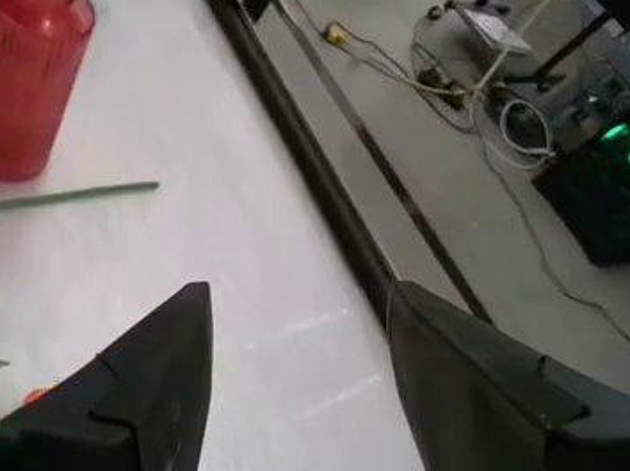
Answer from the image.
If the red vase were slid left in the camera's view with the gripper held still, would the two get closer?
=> no
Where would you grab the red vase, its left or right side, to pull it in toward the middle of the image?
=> right
